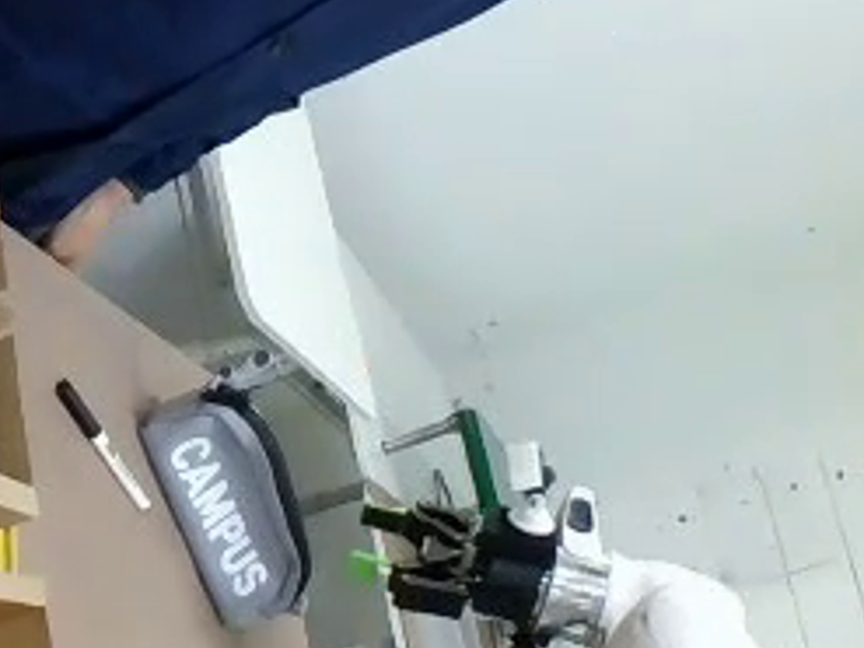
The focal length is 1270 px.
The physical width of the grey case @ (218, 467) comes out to 4.0 inches.
